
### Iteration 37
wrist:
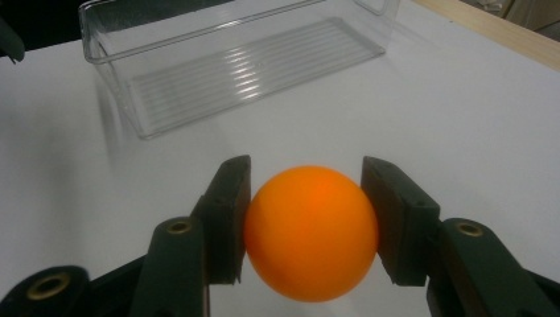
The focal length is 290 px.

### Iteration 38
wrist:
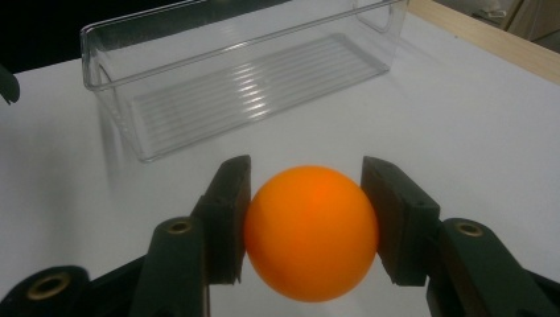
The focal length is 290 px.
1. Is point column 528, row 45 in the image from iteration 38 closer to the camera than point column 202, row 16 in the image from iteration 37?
No.
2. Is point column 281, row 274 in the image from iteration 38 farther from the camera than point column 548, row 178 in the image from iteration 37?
No.
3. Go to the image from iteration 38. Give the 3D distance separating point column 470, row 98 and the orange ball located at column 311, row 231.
10.5 inches.
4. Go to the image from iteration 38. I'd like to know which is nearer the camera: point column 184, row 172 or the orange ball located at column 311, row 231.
The orange ball located at column 311, row 231.
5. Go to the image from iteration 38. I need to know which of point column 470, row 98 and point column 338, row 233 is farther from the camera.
Point column 470, row 98.
